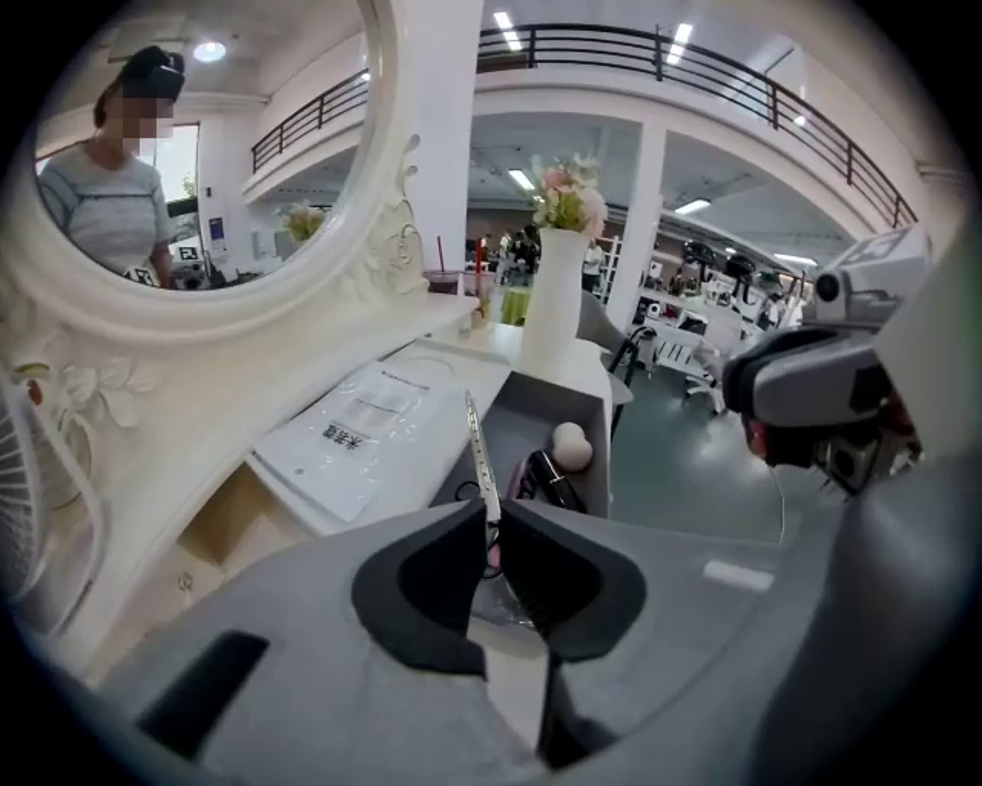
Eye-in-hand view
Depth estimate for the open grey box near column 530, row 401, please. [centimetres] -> 29.5 cm
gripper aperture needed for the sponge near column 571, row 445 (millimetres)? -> 39 mm
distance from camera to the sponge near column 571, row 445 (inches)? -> 8.8 in
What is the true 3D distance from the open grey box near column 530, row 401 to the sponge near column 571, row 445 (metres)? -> 0.088 m
